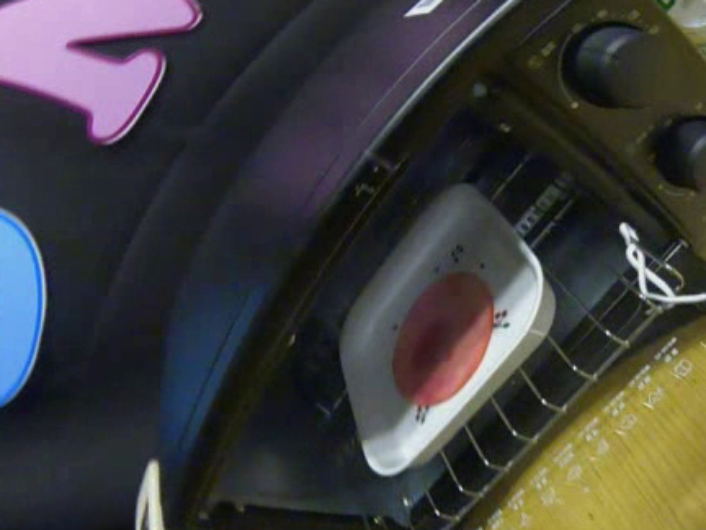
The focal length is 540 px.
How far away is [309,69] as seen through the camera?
0.58 meters

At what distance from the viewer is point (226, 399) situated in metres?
0.21

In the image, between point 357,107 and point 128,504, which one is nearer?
point 357,107

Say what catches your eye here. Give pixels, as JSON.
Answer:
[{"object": "lowered glass door", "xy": [659, 489]}]

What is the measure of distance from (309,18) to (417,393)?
0.50 meters

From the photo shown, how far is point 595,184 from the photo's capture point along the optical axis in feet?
0.67

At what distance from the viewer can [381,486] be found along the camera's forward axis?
0.30m

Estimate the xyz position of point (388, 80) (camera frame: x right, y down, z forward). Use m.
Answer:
(0.007, -0.079, 0.191)

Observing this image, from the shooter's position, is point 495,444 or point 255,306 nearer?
point 255,306

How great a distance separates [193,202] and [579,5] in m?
0.53

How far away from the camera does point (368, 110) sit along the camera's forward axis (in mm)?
189

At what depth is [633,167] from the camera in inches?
7.62

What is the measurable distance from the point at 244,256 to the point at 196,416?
82 millimetres

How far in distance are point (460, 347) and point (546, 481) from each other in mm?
105

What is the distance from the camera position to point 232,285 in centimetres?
24.0

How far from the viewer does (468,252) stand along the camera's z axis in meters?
0.29

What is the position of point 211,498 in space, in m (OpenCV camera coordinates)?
(-0.076, 0.120, 0.233)

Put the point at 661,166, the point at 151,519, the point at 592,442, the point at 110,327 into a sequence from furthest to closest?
the point at 110,327
the point at 151,519
the point at 592,442
the point at 661,166
